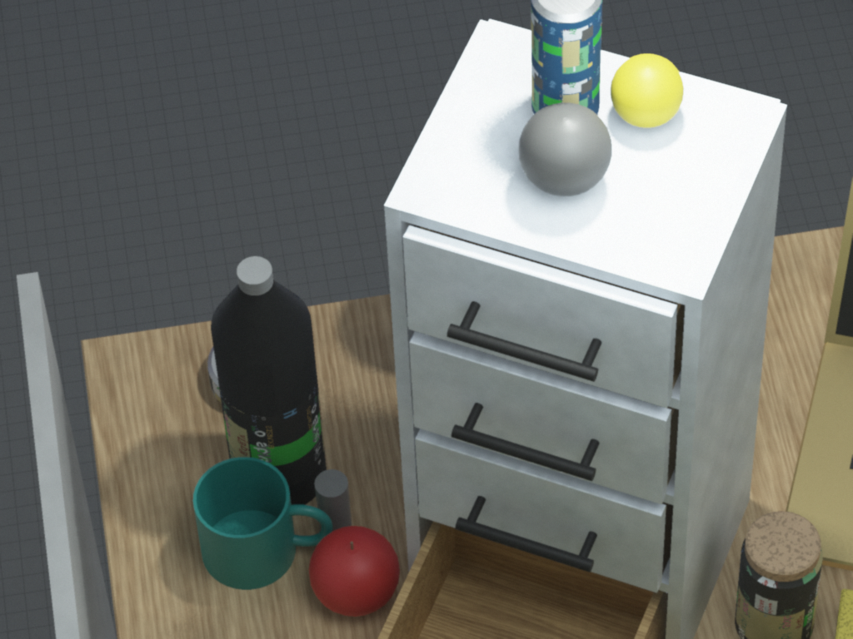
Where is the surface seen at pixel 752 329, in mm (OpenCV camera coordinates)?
(270, 8, 2616)

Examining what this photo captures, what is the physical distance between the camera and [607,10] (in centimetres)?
438.3

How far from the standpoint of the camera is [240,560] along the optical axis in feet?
9.250

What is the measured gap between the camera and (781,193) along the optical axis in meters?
4.181

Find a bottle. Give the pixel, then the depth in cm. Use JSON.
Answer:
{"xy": [270, 378], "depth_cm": 273.7}

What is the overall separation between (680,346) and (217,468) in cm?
56.5

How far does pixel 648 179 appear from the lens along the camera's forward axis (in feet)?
7.906

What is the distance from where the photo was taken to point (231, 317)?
271.3 centimetres

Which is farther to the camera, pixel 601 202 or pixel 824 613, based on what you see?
pixel 824 613

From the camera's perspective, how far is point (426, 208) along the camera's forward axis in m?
2.400

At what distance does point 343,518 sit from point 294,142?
1.468 metres

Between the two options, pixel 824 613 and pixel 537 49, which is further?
pixel 824 613

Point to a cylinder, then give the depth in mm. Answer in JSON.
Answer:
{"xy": [333, 497], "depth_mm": 2822}

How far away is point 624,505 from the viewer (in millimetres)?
2580

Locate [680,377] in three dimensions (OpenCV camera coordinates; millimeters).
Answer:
(198, 45, 2467)

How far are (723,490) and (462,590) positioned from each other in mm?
267

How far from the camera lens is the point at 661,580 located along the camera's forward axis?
2.672 metres

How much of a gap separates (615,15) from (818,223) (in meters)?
0.451

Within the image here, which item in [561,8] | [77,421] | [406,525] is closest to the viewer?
[561,8]
